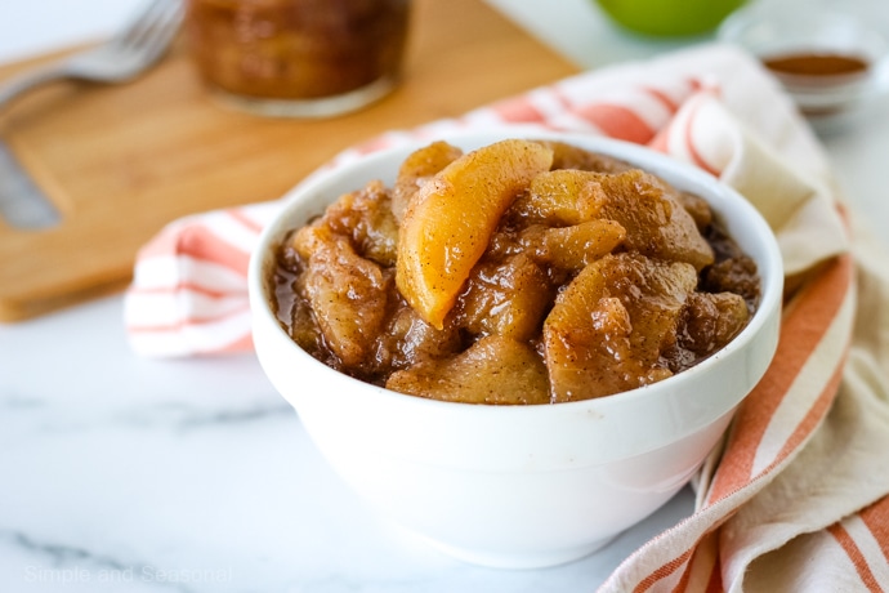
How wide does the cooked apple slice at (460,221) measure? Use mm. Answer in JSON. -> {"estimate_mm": 20}
